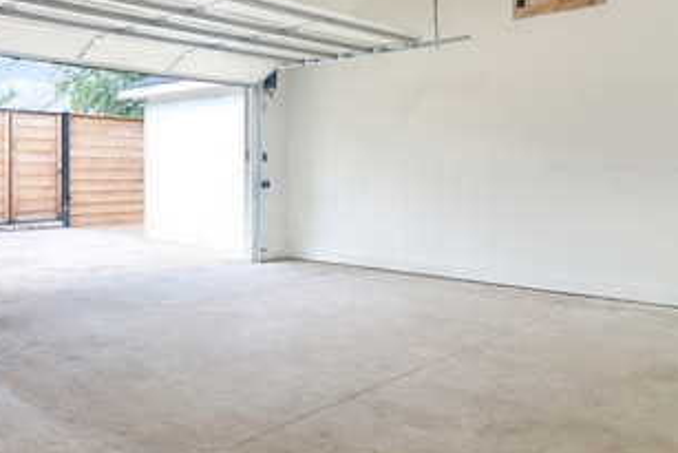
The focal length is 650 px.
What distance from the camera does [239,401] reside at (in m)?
3.20

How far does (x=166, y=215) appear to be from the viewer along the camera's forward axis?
10.1 m

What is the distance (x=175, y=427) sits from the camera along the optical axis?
2844 mm

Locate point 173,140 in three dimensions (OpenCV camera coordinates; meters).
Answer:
(-2.63, -1.35, 9.98)

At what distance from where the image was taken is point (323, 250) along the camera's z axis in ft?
25.9

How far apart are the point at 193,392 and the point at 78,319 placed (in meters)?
1.84

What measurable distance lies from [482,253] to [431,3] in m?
2.55

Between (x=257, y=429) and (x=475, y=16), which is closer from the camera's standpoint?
(x=257, y=429)

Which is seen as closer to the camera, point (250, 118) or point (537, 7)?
point (537, 7)

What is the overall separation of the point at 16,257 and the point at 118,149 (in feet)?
16.0

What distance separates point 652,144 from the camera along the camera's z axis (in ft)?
18.8

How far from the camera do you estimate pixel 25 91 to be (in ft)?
75.2

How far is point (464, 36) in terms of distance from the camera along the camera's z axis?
20.5 ft

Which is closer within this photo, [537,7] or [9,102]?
[537,7]

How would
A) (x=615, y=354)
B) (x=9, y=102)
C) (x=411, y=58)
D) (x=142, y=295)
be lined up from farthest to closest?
(x=9, y=102) > (x=411, y=58) > (x=142, y=295) > (x=615, y=354)

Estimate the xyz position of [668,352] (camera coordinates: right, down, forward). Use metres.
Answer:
(1.92, 0.71, 4.43)

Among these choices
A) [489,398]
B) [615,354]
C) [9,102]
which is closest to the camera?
[489,398]

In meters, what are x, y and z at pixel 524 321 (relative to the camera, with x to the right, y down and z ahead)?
(1.29, 0.65, 5.13)

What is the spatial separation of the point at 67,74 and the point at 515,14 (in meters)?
16.4

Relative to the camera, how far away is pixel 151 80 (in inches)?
399

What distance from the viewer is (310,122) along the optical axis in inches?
307

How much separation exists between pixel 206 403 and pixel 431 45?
4281 millimetres

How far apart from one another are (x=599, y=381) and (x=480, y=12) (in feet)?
12.7
